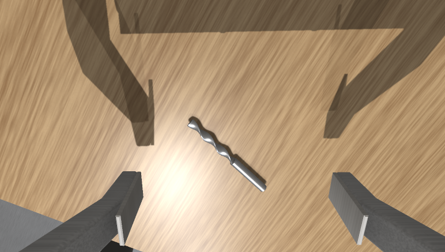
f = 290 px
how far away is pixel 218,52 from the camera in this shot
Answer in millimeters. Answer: 129 mm
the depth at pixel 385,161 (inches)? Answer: 6.1 in
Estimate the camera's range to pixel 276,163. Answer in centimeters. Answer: 15.2 cm
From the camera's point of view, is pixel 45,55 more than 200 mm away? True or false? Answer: false
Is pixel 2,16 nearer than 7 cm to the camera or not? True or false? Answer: false
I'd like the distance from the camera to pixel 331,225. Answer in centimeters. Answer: 16.9 cm
